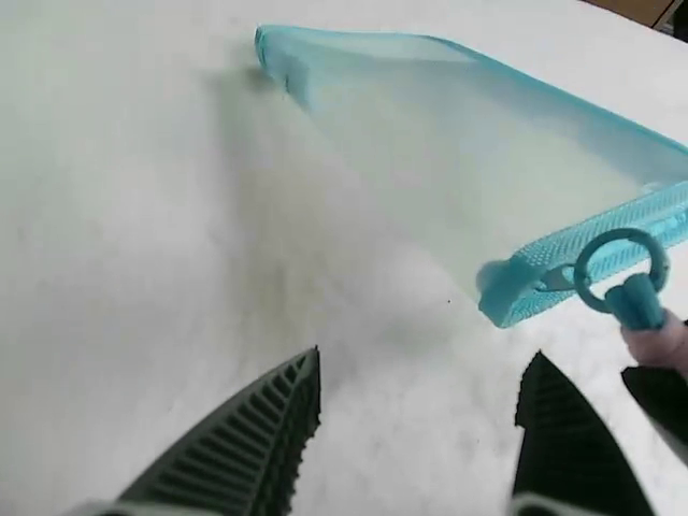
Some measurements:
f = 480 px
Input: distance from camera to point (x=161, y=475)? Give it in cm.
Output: approximately 8.2 cm
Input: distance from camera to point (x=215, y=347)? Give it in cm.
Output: approximately 22.1 cm
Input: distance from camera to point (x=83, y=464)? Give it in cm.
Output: approximately 19.9 cm
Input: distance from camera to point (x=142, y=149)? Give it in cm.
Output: approximately 25.8 cm
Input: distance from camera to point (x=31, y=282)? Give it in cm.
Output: approximately 22.5 cm
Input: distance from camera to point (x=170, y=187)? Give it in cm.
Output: approximately 25.0 cm
